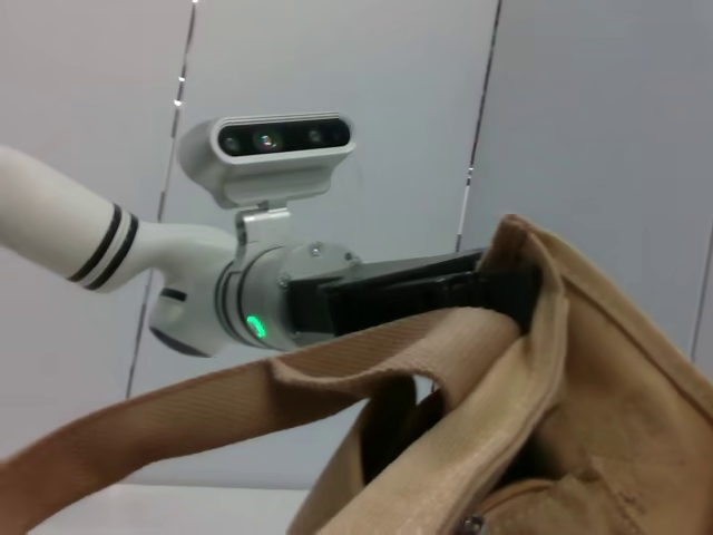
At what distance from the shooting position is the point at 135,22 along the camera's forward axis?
0.781 metres

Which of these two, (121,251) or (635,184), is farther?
(635,184)

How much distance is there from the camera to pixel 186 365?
818 millimetres

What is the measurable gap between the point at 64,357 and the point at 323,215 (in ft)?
1.148

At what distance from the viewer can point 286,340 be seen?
309 millimetres

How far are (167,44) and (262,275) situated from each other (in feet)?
1.877

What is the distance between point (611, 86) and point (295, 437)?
1.856 feet

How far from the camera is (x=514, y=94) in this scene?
34.74 inches

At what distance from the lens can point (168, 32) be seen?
2.608 feet

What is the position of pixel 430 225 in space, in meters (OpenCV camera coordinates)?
(0.092, -0.060, 0.934)

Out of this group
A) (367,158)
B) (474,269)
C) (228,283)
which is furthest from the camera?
(367,158)

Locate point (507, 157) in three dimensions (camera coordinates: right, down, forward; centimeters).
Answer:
(18.6, -14.5, 87.7)

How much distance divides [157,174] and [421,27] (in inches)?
15.68

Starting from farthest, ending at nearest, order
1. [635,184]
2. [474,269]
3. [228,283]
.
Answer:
[635,184] > [228,283] > [474,269]

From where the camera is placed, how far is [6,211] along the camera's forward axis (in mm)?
395

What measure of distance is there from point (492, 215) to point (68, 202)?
23.24 inches

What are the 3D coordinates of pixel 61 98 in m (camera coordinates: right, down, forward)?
(-0.337, -0.190, 0.760)

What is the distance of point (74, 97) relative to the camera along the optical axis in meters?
0.764

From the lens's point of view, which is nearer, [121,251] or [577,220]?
[121,251]

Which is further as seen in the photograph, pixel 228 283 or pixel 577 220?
pixel 577 220

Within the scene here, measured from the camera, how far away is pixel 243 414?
0.194 m

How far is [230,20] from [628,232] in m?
0.519

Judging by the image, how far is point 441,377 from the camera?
167 millimetres
